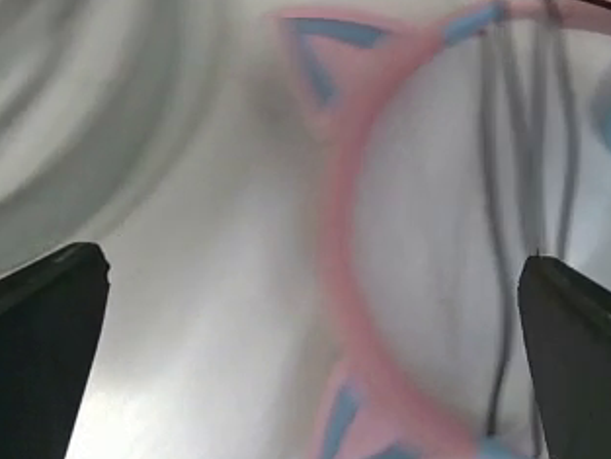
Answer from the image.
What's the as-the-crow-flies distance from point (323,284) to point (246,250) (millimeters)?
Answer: Around 31 mm, point to point.
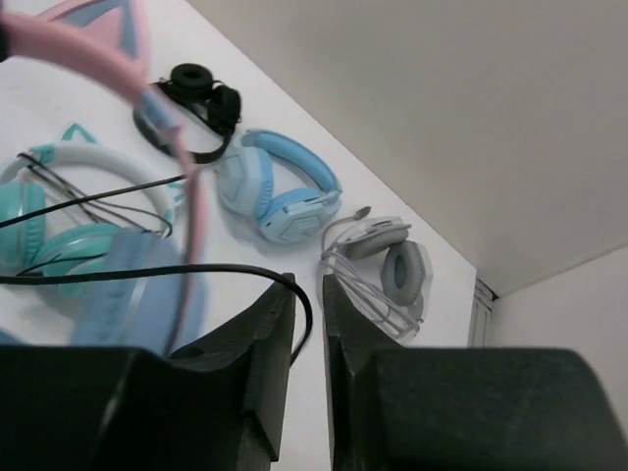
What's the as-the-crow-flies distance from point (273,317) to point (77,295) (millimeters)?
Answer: Around 367 mm, point to point.
